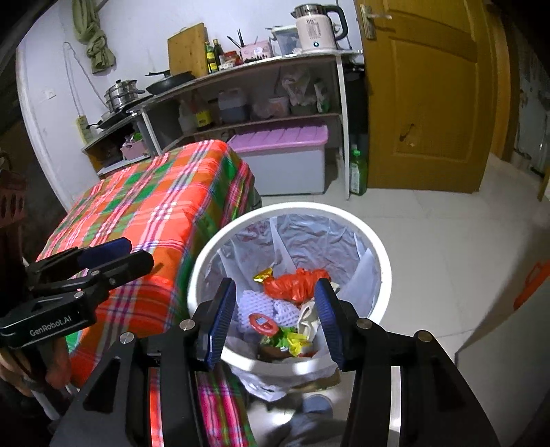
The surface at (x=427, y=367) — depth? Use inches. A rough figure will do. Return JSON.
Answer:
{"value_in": 2}
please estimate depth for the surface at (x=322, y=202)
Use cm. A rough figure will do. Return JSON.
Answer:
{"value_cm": 108}
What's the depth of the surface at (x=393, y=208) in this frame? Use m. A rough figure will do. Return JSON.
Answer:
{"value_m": 0.94}
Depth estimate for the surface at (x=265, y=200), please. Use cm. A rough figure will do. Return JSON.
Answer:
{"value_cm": 116}
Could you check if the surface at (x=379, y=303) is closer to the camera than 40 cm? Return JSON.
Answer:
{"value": true}
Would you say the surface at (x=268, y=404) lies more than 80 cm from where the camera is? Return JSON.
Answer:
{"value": false}
